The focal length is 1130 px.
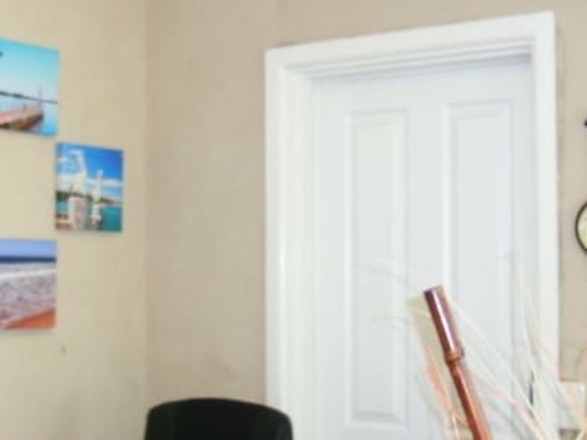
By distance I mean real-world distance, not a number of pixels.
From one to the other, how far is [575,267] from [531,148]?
391 millimetres

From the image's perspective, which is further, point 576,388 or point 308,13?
point 308,13

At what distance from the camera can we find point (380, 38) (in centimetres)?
336

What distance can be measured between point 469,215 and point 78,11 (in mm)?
1411

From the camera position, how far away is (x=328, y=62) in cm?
347

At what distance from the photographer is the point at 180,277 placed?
12.3 ft

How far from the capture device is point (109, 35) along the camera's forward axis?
3.74m

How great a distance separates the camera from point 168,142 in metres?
3.81

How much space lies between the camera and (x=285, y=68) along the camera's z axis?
11.7 ft

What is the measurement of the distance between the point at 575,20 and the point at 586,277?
27.7 inches

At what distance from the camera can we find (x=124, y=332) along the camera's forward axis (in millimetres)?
3758

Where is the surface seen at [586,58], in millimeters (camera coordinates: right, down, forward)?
(796, -440, 3039)

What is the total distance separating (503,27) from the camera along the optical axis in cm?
314

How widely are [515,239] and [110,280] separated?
134cm

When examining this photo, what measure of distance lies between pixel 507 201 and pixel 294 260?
0.71 meters

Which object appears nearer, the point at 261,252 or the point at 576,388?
the point at 576,388

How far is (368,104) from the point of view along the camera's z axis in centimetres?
353

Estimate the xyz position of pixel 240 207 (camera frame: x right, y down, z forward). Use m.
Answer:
(-0.17, -0.04, 3.64)

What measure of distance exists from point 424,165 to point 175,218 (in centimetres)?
89

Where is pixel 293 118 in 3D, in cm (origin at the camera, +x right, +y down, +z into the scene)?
(0, -32, 357)
